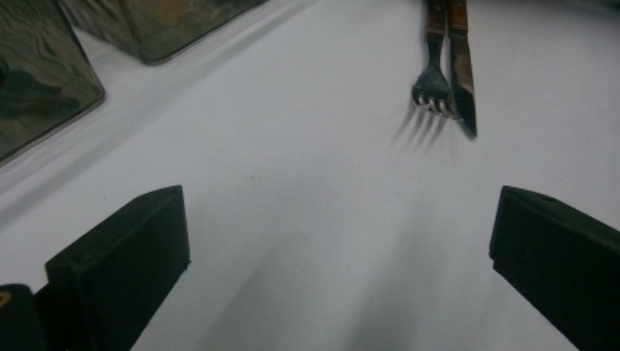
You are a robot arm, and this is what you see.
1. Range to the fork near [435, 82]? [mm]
200 mm
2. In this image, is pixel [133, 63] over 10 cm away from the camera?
yes
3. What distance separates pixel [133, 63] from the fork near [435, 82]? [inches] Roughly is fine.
7 in
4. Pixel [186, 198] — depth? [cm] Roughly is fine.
14 cm
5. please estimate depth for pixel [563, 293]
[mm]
67 mm
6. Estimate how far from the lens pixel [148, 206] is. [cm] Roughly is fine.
7 cm
